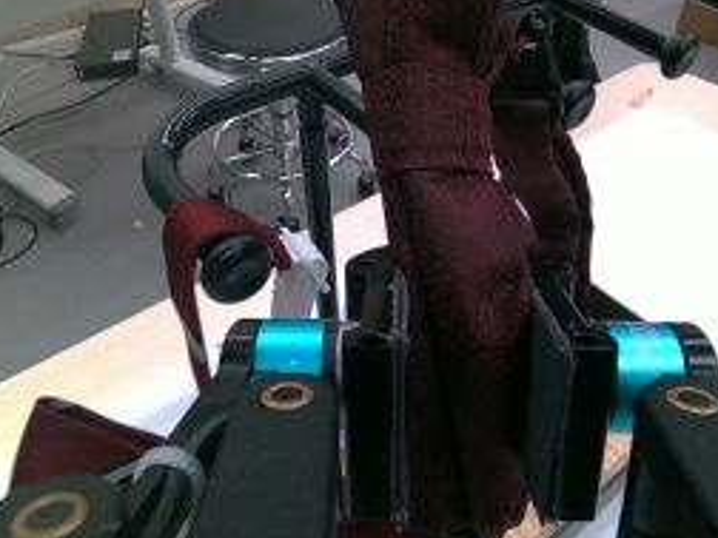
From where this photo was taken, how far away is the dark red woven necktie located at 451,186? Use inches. 3.4
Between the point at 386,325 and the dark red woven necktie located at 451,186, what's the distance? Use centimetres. 2.2
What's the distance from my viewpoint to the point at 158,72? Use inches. 77.3
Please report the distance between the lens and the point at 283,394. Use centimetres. 7.4
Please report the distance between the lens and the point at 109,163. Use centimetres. 162.3
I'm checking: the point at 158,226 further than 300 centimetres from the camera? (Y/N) N
